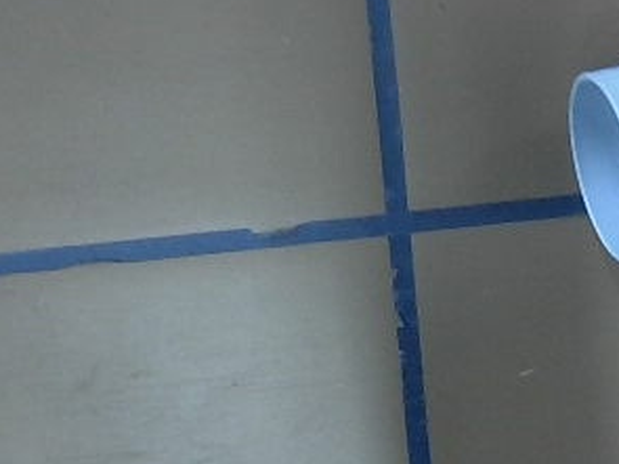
(1) I'm checking: the spot at 97,26 further than 80cm from the camera?
Solution: nope
(2) In this picture, how far from the camera is the spot at 454,297?
Solution: around 42.8cm
(3) what is distance of the spot at 351,15 to the camera
Solution: around 41.9cm
